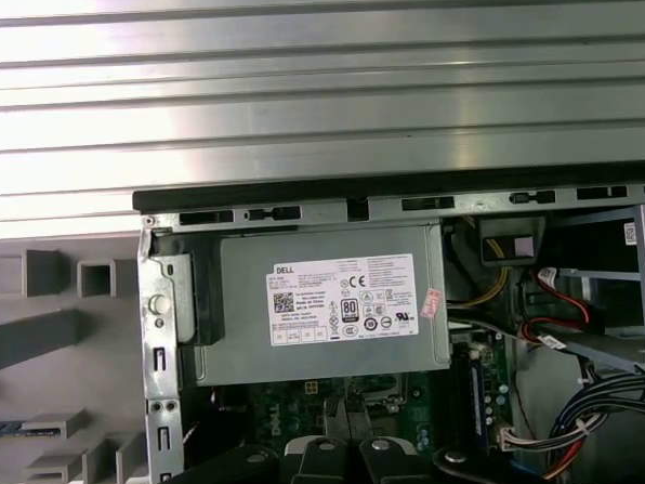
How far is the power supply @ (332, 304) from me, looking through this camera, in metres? 0.224 m
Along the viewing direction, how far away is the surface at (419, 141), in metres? 0.390 m
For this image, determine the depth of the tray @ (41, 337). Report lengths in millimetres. 321 mm
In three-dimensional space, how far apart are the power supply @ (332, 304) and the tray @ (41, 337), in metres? 0.243 m
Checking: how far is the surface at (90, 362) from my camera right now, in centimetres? 36.9 cm
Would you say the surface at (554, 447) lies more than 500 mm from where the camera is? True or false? false
